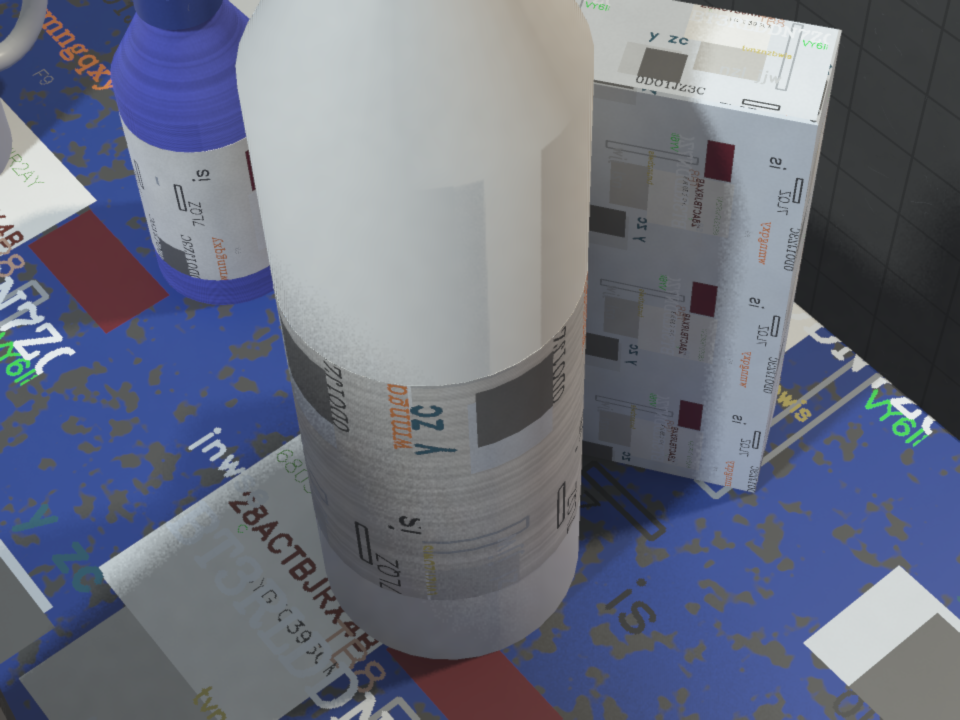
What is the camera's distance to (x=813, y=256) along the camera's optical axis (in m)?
1.13

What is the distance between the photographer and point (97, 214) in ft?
2.42

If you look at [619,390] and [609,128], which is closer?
[609,128]

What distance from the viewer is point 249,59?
17.58 inches

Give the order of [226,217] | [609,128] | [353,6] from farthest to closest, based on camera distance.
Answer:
[226,217] → [609,128] → [353,6]

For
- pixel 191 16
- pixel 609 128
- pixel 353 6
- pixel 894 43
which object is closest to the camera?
pixel 353 6

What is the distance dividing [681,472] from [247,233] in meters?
0.18

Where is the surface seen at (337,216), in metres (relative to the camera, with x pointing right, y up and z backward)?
(-0.034, 0.034, -0.444)

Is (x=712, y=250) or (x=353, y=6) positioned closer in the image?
(x=353, y=6)

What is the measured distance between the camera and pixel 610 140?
0.53 m

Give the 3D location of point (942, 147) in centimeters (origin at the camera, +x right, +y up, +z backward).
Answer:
(24.1, 11.1, -97.2)

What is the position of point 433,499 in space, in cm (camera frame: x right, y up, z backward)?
(-1.3, -4.0, -53.7)

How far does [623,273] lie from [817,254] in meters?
0.57

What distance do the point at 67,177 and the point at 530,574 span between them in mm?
280

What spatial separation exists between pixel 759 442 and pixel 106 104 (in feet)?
1.05

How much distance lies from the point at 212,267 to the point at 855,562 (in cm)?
25.6

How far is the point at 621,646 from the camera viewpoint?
0.62m

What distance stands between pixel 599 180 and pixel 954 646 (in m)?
0.20

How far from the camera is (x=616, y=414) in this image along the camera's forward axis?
2.092 feet

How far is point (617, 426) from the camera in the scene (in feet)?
2.11

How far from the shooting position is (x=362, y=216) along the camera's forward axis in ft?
1.44

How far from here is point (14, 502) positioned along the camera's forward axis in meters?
0.66

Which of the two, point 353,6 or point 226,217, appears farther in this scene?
point 226,217
